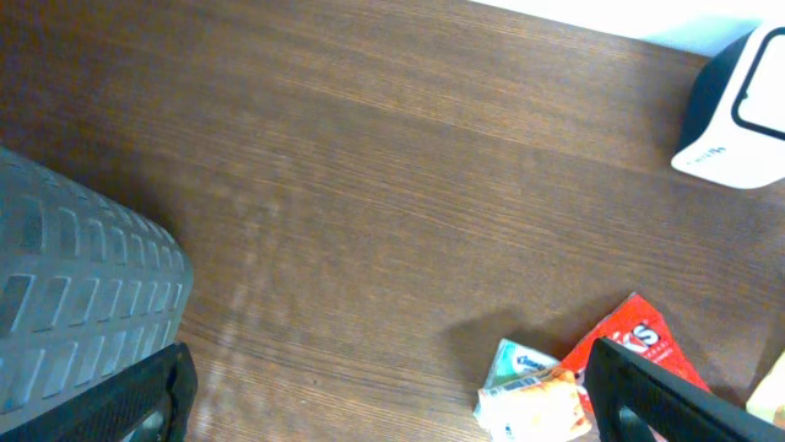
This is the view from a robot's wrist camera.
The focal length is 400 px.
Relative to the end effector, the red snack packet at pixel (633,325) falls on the right.
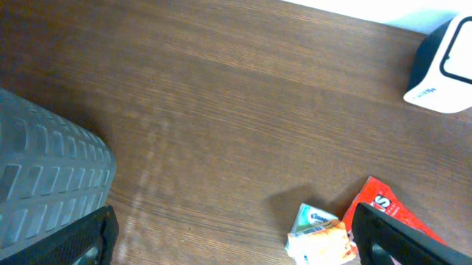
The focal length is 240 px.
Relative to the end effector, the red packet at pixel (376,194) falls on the right.
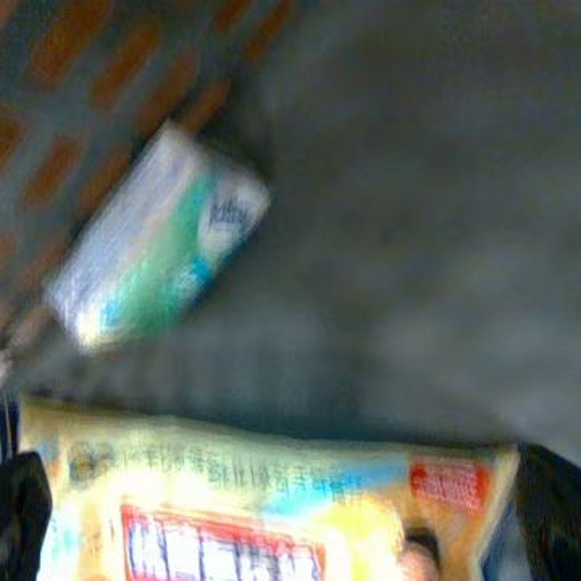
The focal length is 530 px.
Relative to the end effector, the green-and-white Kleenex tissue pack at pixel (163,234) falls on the left.
